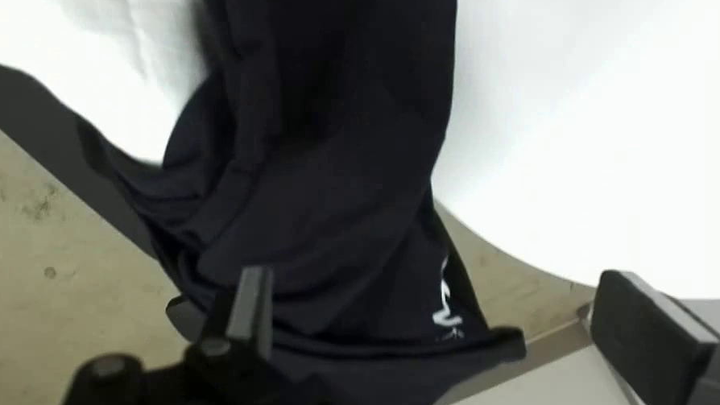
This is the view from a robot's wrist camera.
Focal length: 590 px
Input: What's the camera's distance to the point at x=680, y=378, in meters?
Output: 0.130 meters.
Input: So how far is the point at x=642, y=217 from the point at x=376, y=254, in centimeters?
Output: 46.3 centimeters.
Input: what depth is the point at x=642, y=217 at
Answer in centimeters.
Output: 66.5 centimeters.
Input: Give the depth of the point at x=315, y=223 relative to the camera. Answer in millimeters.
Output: 297 millimeters.
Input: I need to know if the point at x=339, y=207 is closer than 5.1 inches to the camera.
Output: No.
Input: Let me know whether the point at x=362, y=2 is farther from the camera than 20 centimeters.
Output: Yes.
